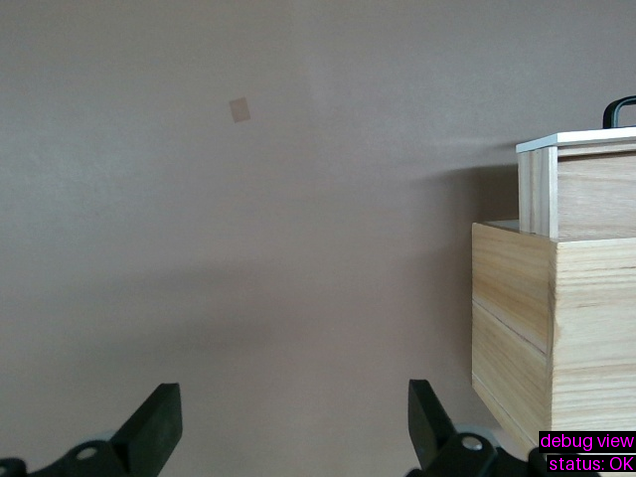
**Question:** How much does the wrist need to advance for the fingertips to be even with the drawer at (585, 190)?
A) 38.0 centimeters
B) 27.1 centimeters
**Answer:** B) 27.1 centimeters

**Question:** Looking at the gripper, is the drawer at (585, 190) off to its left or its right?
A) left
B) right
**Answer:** B) right

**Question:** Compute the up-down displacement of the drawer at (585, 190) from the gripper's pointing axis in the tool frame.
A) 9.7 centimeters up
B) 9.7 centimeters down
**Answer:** A) 9.7 centimeters up

